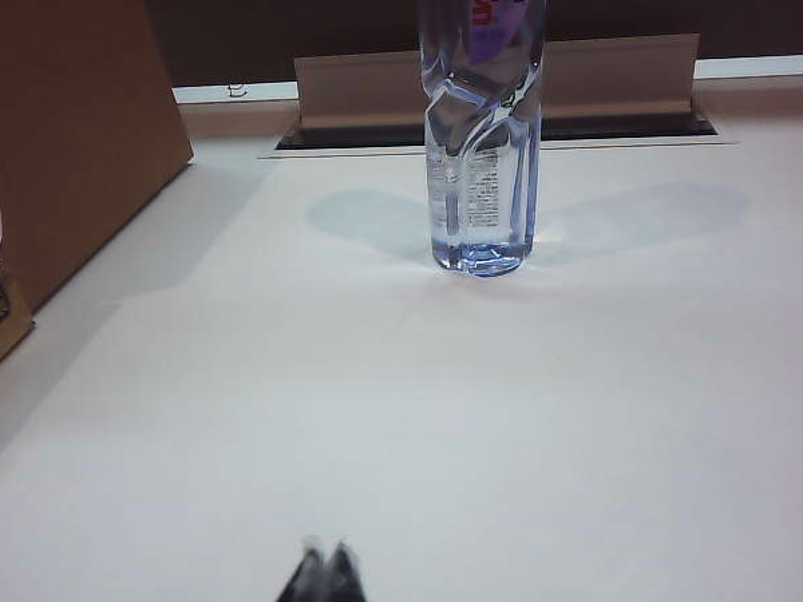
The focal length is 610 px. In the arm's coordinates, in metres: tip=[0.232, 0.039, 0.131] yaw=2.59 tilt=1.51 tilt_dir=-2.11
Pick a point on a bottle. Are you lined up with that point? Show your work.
Bottle: pixel (482, 134)
Spot straight below the gripper: below the picture
Offset right in the picture: about 0.049 m
Offset up in the picture: about 0.254 m
Picture right, in the arm's axes = (cos(yaw), sin(yaw)) = (cos(2.59), sin(2.59)) = (-0.852, 0.524)
Picture up, in the arm's axes = (-sin(yaw), cos(yaw)) = (-0.524, -0.852)
Move = offset right * picture right + offset up * picture up = 0.049 * (-0.852, 0.524) + 0.254 * (-0.524, -0.852) = (-0.175, -0.191) m
New position = tip + move = (0.232, 0.039) + (-0.175, -0.191) = (0.057, -0.152) m
Distance to move = sqrt((-0.175)^2 + (-0.191)^2) = 0.259 m
Lined up (within 0.02 m)? 0.259 >= 0.02, so no
